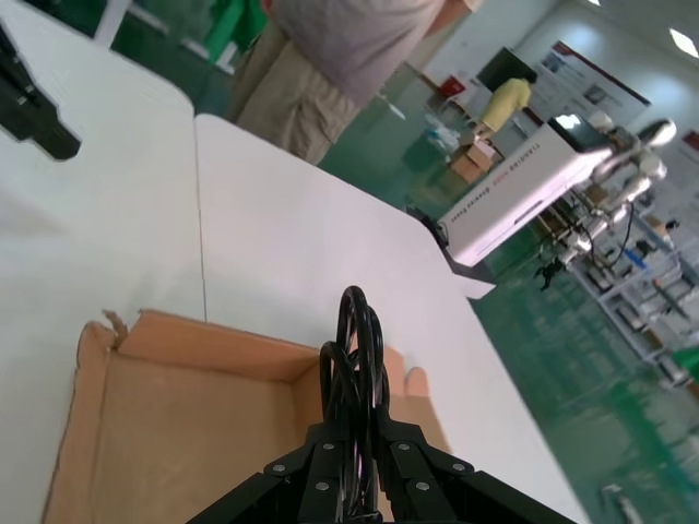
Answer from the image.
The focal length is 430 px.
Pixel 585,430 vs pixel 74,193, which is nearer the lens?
Pixel 74,193
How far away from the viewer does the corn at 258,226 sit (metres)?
Not in this picture
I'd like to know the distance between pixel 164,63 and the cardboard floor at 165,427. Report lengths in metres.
2.48m
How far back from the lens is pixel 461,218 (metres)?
2.13m
